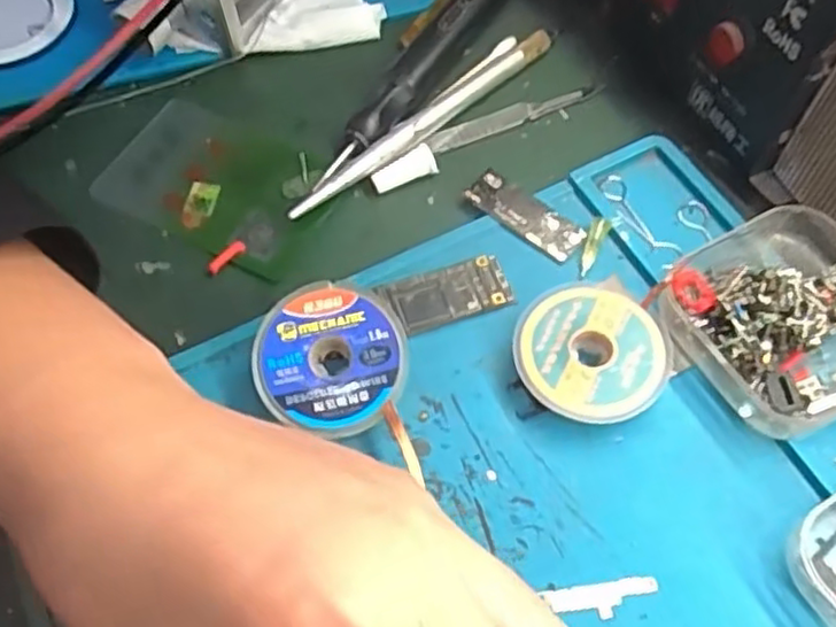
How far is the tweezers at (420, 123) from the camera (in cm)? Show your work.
Edge pixels: (288, 217), (550, 37)
Real span across the view ≈ 11.9 cm
Apparent span = √((550 − 288)² + (217 − 37)²) = 318 px
Focal length ≈ 780 px
Depth = focal length × real span / apparent span = 780 × 11.9 / 318 = 29.2 cm
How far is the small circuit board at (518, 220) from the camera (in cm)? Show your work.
Edge pixels: (475, 181), (576, 249)
Real span across the view ≈ 4.2 cm
Apparent span = √((576 − 475)² + (249 − 181)²) = 122 px
Depth = focal length × real span / apparent span = 780 × 4.2 / 122 = 26.9 cm
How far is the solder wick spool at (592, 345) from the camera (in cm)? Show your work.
Edge pixels: (512, 353), (673, 353)
Real span across the view ≈ 4.9 cm
Apparent span = 673 − 512 = 161 px
Depth = focal length × real span / apparent span = 780 × 4.9 / 161 = 23.7 cm
